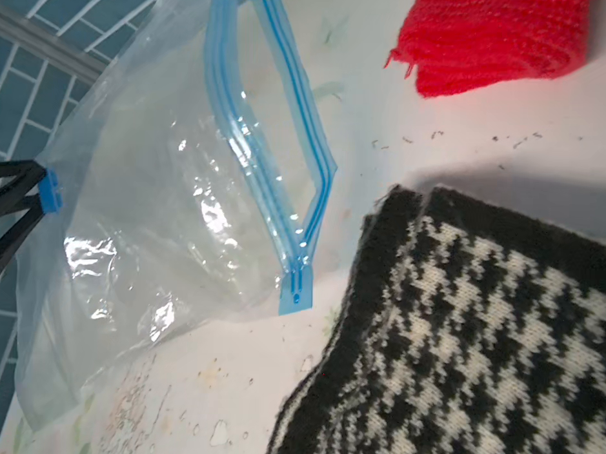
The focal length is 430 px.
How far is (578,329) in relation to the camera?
151 millimetres

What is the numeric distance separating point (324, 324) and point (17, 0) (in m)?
0.72

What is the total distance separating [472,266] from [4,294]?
2.492ft

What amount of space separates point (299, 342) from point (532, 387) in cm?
19.0

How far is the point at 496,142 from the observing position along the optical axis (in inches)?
10.07

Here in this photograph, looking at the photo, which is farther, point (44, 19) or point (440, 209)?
point (44, 19)

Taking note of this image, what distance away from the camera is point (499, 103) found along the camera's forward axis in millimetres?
262

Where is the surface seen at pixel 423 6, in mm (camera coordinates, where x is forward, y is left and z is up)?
(269, -77, 131)

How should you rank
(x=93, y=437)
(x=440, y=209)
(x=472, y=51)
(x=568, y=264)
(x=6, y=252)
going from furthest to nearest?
(x=93, y=437) > (x=6, y=252) > (x=472, y=51) > (x=440, y=209) > (x=568, y=264)

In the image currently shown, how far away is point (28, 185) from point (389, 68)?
0.30 metres

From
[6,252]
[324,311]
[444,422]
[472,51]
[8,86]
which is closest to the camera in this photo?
[444,422]

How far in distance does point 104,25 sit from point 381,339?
2.348 ft

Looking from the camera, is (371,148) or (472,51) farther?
(371,148)

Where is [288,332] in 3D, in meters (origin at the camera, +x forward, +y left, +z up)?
(0.338, 0.009, -0.075)

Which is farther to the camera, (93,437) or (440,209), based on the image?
(93,437)

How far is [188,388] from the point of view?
40.8 centimetres

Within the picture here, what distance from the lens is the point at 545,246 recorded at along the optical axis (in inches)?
6.66

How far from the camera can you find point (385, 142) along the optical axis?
12.79 inches

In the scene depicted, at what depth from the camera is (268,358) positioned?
13.56 inches

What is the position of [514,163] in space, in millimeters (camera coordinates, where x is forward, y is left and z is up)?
(242, -127, 35)

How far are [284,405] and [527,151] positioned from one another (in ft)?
0.66

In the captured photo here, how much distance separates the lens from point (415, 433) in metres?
0.20

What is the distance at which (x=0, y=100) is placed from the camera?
0.75 meters
